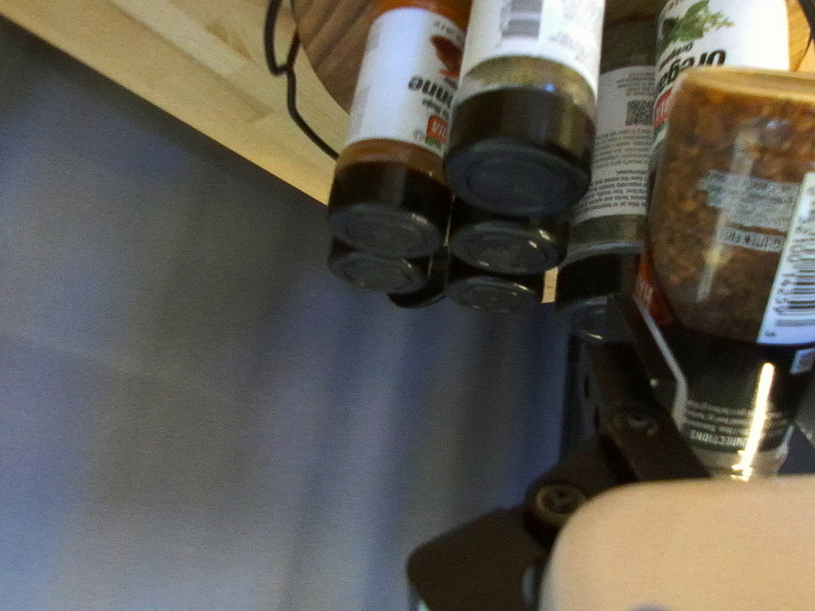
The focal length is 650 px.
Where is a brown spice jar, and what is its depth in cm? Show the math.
Pixel: (770, 126)
Opposite edges: (730, 337), (794, 73)
Size in pixels = sqrt((794 - 730)^2 + (337 - 73)^2) = 272 px
Physical size ≈ 4.9 cm
Distance = focal length * physical size / size in pixels = 650 * 4.9 / 272 = 11.7 cm
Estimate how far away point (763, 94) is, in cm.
10.6
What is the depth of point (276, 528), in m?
0.633
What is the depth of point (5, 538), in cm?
47.5
